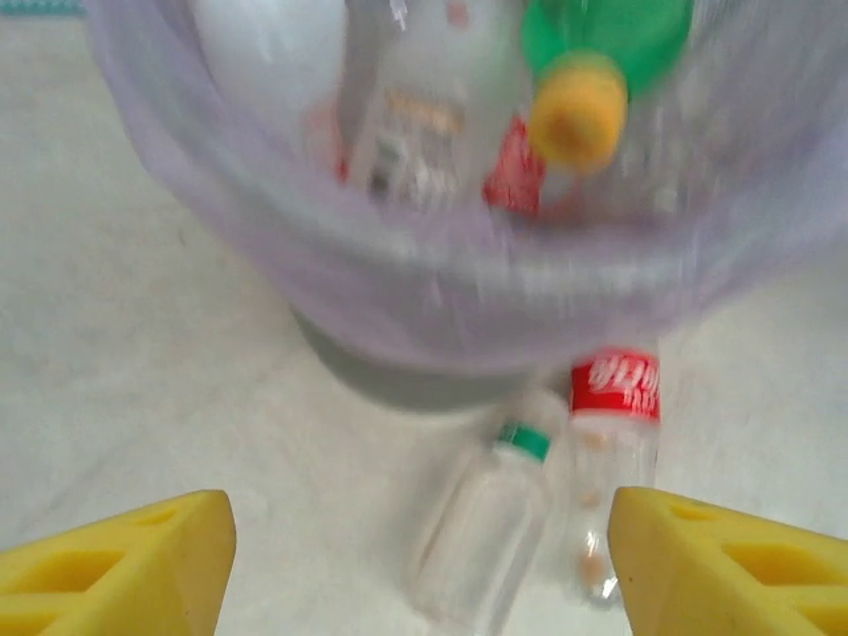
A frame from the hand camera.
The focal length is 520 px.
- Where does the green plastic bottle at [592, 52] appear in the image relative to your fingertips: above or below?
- above
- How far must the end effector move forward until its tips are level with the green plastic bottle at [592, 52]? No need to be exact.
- 13 centimeters
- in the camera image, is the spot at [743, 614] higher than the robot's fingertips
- no
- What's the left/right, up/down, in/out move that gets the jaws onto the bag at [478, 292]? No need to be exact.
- 1 centimeter to the right, then 2 centimeters up, then 5 centimeters forward
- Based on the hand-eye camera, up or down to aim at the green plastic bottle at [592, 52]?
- up
